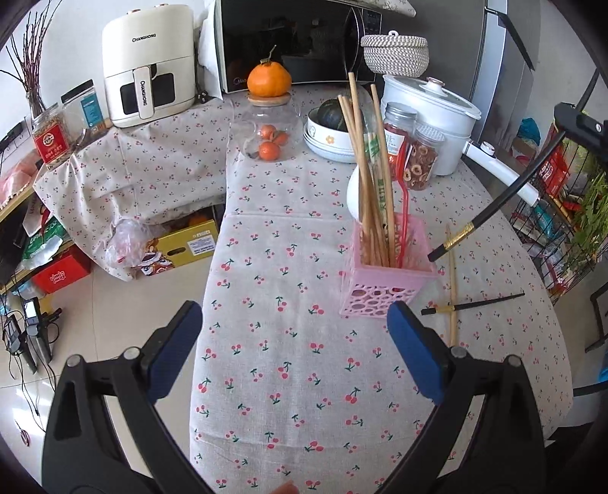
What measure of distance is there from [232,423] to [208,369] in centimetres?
6.3

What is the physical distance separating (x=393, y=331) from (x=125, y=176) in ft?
1.89

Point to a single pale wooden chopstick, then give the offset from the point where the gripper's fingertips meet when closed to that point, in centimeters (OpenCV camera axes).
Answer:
(453, 288), offset (22.1, 3.4, 13.3)

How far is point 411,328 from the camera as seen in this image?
0.08m

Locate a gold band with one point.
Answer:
[444,309]

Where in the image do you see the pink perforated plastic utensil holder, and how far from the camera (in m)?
(384, 281), 0.187 m

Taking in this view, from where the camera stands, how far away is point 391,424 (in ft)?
0.53

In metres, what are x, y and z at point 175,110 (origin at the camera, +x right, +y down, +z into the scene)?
(-0.274, -0.299, 0.434)

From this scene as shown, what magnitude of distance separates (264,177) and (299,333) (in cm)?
27.8

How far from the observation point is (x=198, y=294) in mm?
592

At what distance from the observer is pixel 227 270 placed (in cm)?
28.6

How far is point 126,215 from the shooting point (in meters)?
0.46

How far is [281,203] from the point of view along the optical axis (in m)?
0.36

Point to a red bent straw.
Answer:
(404, 212)

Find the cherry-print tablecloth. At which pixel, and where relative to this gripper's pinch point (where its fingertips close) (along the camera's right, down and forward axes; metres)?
(274, 243), offset (-0.026, -0.029, 0.182)

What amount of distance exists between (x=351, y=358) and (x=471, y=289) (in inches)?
8.29

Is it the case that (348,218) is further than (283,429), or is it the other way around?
(348,218)

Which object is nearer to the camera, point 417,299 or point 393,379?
point 393,379

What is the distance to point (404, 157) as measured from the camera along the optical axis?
1.228 ft

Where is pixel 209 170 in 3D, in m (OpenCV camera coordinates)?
(-0.218, -0.179, 0.560)

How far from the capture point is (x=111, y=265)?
420mm
